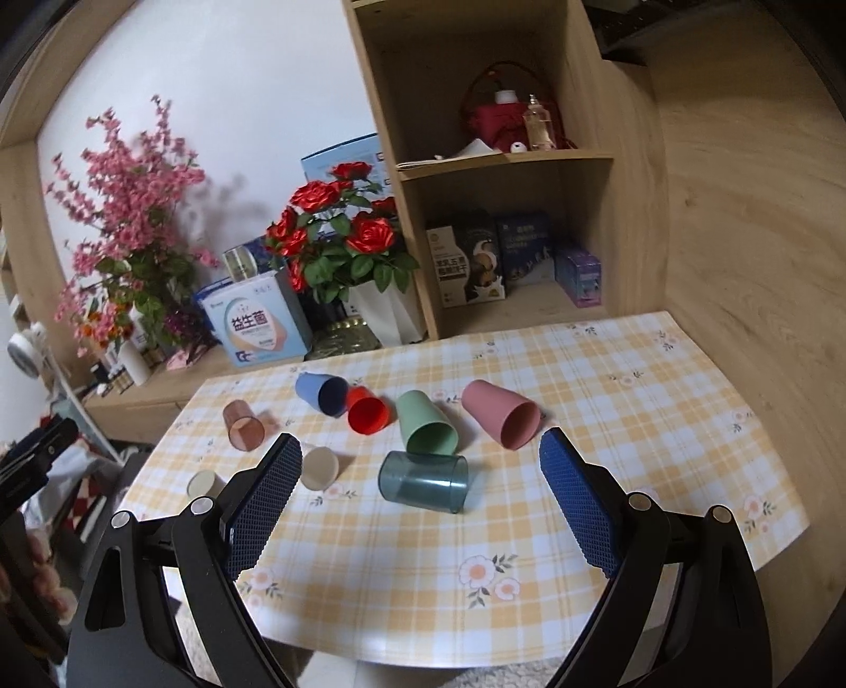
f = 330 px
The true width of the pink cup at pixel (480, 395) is 6.2 centimeters.
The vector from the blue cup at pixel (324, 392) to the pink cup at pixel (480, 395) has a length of 26.8 centimeters.
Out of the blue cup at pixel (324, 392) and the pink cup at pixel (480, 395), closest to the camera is the pink cup.
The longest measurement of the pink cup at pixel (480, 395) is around 11.7 centimeters.
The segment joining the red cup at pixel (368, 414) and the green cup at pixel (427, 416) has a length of 14.0 centimeters.
